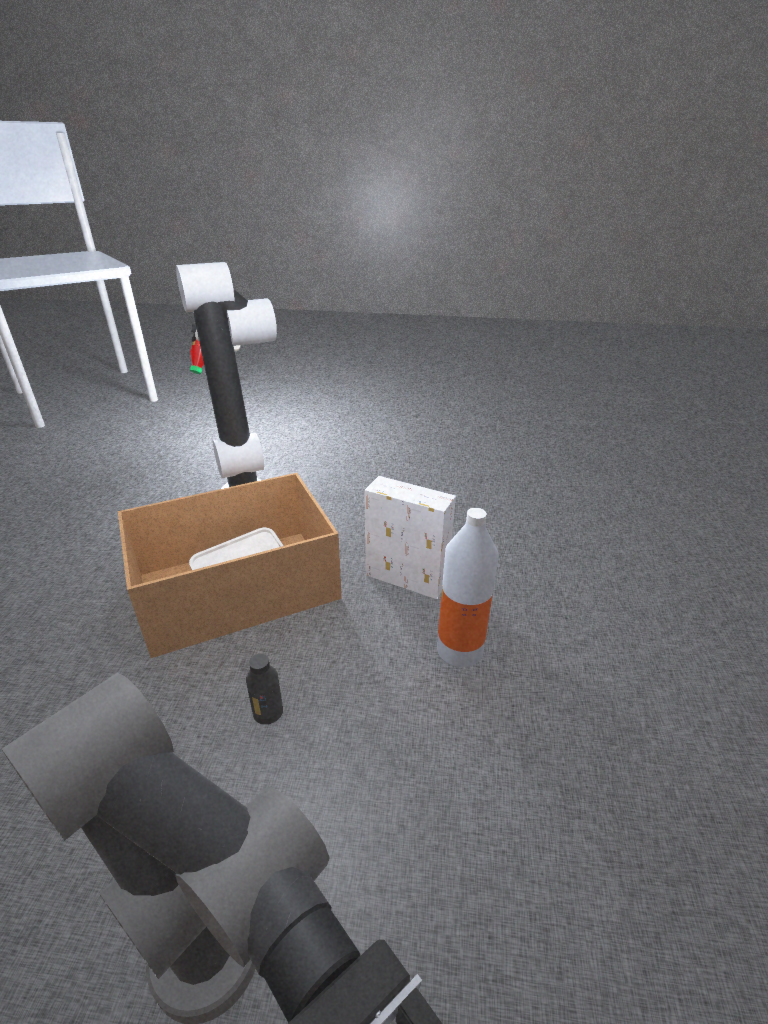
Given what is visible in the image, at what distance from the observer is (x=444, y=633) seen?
97.1 centimetres

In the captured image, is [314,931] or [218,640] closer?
[314,931]

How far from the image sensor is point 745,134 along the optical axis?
8.049 feet

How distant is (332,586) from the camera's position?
111.1 cm

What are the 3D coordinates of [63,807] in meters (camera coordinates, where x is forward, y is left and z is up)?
(0.425, 0.251, -0.232)

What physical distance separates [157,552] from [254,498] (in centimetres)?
23.8

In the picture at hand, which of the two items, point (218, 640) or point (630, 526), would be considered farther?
point (630, 526)

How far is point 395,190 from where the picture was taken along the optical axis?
275.7 cm

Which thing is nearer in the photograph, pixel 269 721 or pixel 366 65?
pixel 269 721

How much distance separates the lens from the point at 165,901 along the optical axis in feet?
1.61

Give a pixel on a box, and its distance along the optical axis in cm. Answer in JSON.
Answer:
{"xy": [407, 534], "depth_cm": 108.6}

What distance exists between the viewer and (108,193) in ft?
9.66

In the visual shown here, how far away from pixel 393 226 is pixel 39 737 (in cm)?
295.7

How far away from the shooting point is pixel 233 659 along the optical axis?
100.3 cm

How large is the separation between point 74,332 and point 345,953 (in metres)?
3.05

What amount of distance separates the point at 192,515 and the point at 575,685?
840 millimetres

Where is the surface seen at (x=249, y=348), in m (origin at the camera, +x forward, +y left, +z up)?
(2.544, 0.632, 0.768)

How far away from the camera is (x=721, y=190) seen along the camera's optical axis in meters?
2.58
